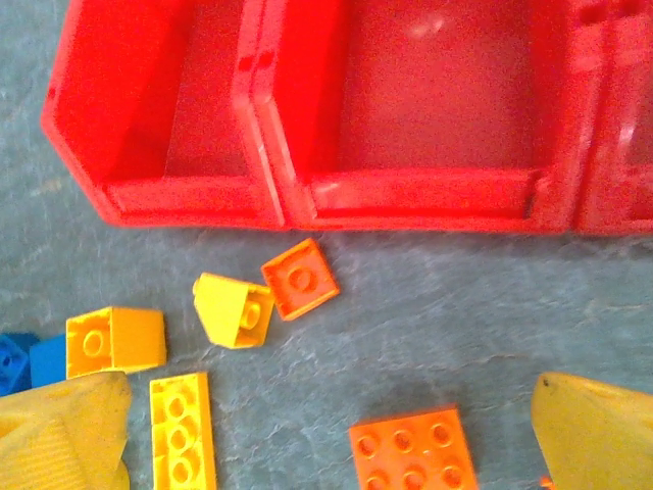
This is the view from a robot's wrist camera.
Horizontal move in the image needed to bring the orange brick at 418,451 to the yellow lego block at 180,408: left.
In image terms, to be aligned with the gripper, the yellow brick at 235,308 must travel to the right.
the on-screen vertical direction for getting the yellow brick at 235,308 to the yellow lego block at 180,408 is down
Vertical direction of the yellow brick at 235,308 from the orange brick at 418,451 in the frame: up
